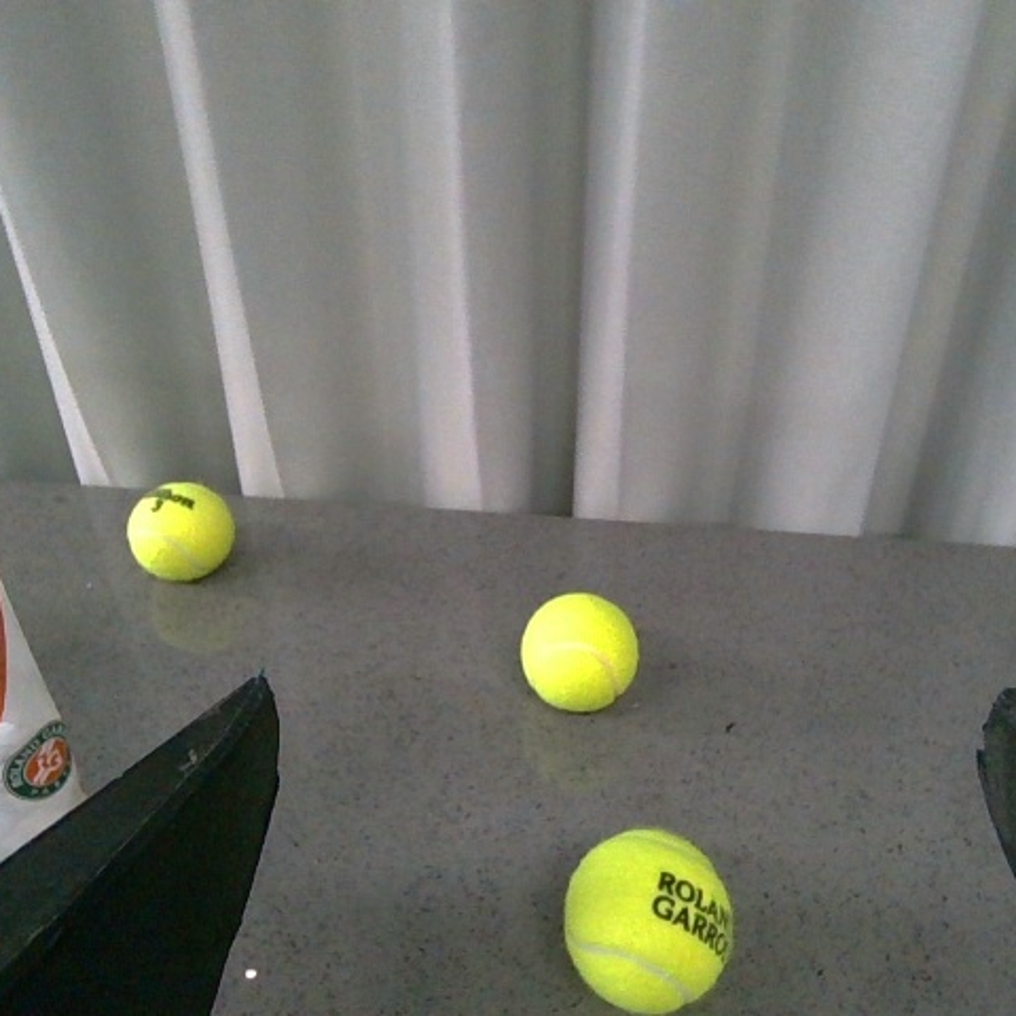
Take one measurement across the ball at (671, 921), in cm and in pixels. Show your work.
Real size ≈ 6.6 cm
Edges: (564, 921), (733, 921)
Apparent size = 733 - 564 = 169 px
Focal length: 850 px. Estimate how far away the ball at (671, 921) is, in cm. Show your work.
Depth = focal length * real size / apparent size = 850 * 6.6 / 169 = 33.2 cm
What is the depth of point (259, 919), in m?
0.376
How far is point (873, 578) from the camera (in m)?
0.625
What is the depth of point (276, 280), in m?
0.601
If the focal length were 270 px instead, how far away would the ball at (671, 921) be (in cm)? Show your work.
Depth = focal length * real size / apparent size = 270 * 6.6 / 169 = 10.5 cm
